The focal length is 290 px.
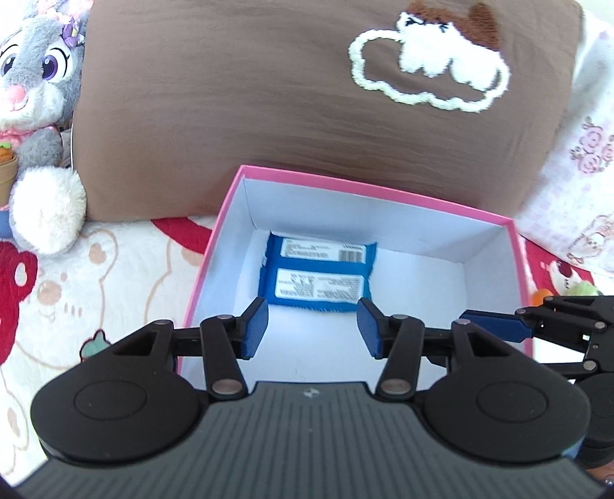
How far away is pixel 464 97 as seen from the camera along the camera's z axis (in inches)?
8.40

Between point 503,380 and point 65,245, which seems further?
point 65,245

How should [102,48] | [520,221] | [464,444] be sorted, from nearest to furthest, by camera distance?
[464,444] < [102,48] < [520,221]

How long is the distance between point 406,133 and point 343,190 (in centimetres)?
8.2

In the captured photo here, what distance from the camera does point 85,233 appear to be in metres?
0.310

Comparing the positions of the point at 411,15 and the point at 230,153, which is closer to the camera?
the point at 411,15

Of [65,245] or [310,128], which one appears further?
[65,245]

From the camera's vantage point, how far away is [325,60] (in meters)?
0.218

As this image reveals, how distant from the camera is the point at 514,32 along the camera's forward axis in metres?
0.165

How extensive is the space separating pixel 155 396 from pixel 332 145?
24.6 cm

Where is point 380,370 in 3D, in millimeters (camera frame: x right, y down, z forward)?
(74, 140, 268)

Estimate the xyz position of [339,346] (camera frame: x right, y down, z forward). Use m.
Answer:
(0.030, 0.113, 0.279)

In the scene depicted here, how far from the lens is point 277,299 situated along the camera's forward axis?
0.948ft

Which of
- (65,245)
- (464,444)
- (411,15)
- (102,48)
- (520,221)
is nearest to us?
(464,444)

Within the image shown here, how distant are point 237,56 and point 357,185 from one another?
0.166m

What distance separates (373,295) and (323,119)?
192mm

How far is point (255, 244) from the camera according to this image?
331 millimetres

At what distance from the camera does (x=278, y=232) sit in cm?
33.5

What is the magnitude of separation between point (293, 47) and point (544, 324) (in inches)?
11.33

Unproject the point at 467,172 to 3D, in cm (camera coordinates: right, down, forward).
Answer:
(16.4, -6.6, 26.1)

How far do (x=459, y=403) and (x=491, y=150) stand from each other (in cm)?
27.5

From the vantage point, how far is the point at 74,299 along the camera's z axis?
26.3 centimetres

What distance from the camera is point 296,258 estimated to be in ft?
1.002
